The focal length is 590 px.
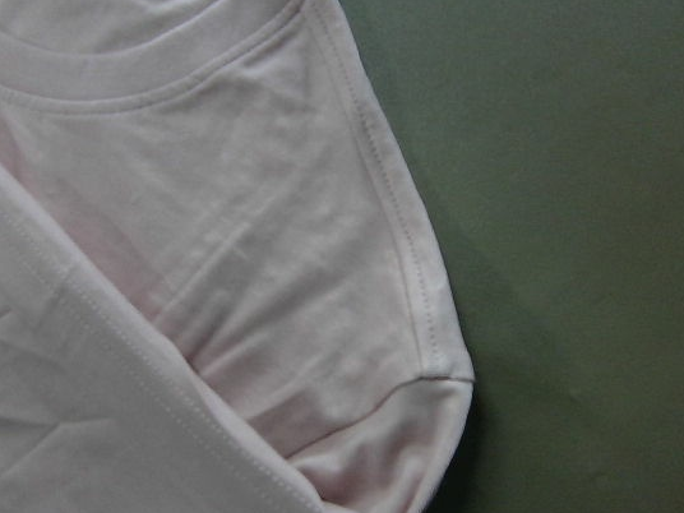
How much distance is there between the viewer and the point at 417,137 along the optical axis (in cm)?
18.5

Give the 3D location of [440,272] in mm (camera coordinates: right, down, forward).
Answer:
(30, 5, 179)

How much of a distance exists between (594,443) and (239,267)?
4.60 inches

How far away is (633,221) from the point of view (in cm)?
17.7

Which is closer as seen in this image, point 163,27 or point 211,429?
point 211,429

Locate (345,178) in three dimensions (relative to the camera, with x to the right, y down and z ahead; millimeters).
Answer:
(1, -24, 184)

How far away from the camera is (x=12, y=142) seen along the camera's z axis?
0.195 metres

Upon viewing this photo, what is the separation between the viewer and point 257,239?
0.184 m

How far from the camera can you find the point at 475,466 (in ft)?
0.564

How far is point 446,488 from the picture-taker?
172 mm

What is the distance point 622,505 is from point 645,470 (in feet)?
0.040

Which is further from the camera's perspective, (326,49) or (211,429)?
(326,49)

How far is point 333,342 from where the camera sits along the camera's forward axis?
7.02 inches

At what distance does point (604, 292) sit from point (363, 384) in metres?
0.076

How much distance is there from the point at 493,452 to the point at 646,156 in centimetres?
9.9

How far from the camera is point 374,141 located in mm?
185

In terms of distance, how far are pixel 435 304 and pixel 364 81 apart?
7.3 centimetres

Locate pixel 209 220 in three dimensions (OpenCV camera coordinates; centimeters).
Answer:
(-4.2, -1.1, 18.6)

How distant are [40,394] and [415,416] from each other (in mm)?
117

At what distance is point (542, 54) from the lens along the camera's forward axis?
18.5 centimetres
